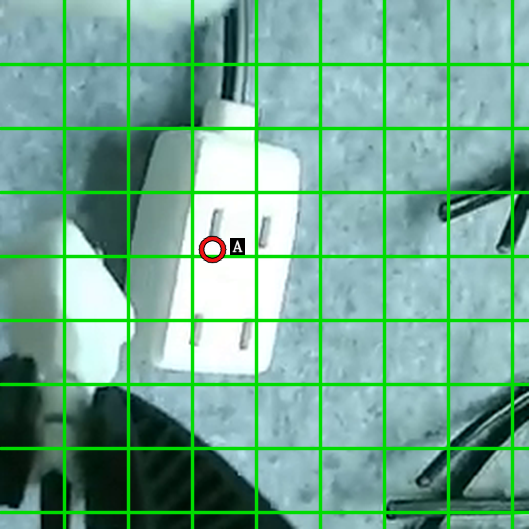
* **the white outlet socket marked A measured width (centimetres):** 3.2
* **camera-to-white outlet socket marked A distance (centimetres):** 17.9
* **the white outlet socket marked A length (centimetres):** 5.1
